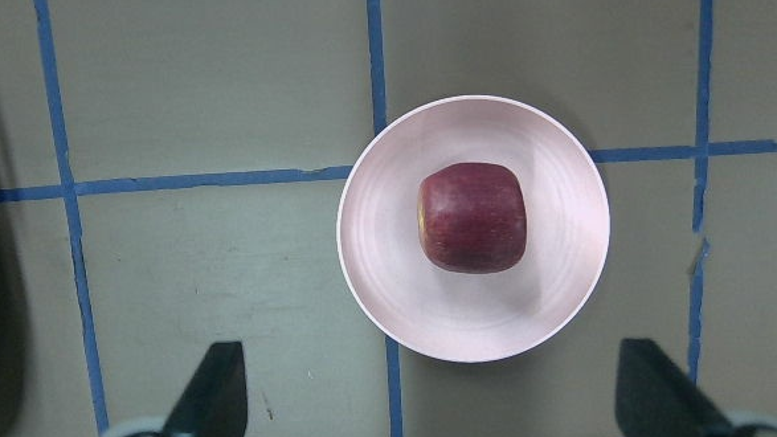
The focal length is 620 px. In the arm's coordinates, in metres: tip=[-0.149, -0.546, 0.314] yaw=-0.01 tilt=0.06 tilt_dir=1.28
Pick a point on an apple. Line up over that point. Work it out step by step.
Apple: at (473, 221)
Spot straight below the gripper: (403, 197)
Gap right in the picture ≈ 0.042 m
Gap up in the picture ≈ -0.007 m
Picture right, in the arm's axes = (cos(yaw), sin(yaw)) = (cos(-0.01), sin(-0.01)) = (1.000, -0.010)
Picture up, in the arm's axes = (-sin(yaw), cos(yaw)) = (0.010, 1.000)
Move = gap right × picture right + gap up × picture up = 0.042 × (1.000, -0.010) + (-0.007) × (0.010, 1.000) = (0.042, -0.007) m
New position = tip + move = (-0.149, -0.546) + (0.042, -0.007) = (-0.107, -0.553) m
Length of the move = √(0.042² + (-0.007)²) = 0.043 m
Lined up before the move (within 0.02 m)? 0.043 ≥ 0.02, so no
